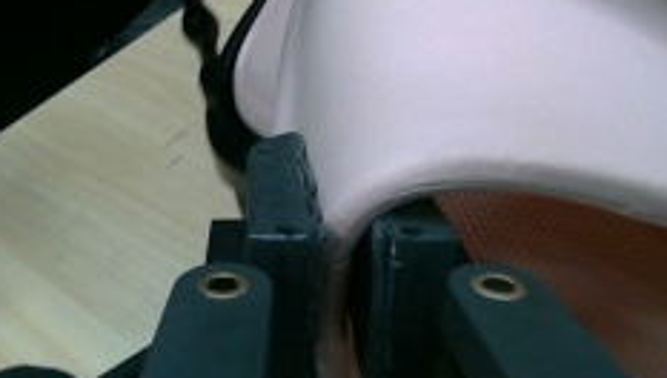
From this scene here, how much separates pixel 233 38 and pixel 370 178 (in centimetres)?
21.4

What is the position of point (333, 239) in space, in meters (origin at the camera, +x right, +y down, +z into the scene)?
(0.000, 0.007, 0.089)

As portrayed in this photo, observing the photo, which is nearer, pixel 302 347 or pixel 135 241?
pixel 302 347

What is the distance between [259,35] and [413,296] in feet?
0.655

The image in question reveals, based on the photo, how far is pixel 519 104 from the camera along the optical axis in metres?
0.095

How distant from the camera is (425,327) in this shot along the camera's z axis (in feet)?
0.263

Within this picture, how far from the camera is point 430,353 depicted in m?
0.081

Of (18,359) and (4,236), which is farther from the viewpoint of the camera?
(4,236)

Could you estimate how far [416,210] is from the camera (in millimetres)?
87

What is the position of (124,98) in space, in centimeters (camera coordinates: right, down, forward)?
(-17.3, -7.4, 49.6)

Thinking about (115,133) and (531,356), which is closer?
(531,356)

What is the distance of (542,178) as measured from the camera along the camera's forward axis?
8.7 cm

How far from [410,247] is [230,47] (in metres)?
0.224

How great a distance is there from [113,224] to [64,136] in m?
0.124

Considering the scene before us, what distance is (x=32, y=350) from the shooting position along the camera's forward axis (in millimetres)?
330

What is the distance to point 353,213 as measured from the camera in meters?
0.088

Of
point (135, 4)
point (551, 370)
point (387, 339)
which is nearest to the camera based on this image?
point (551, 370)

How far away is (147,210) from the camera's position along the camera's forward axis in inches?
15.65

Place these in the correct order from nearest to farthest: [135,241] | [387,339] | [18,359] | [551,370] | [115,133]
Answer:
[551,370] → [387,339] → [18,359] → [135,241] → [115,133]

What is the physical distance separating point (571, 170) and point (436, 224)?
0.068 ft

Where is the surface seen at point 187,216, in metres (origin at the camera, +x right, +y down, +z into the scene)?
(-0.092, 0.017, 0.388)

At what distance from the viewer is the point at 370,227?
0.281ft

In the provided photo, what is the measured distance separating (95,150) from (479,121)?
16.16 inches
